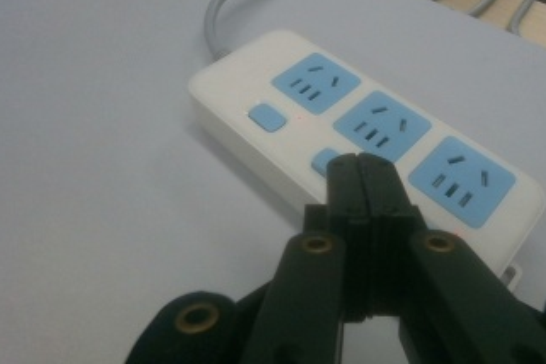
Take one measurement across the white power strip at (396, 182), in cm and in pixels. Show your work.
Physical size ~ 16.6 cm
Edge pixels: (207, 67), (514, 253)
Size in the image = sqrt((514 - 207)**2 + (253 - 67)**2) = 359 px
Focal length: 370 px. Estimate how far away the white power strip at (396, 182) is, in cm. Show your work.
Depth = focal length * physical size / size in the image = 370 * 16.6 / 359 = 17.1 cm
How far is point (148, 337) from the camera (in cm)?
5.3
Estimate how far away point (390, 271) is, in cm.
8.0
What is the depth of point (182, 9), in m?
0.276
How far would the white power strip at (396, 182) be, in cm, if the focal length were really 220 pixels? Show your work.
Depth = focal length * physical size / size in the image = 220 * 16.6 / 359 = 10.2 cm
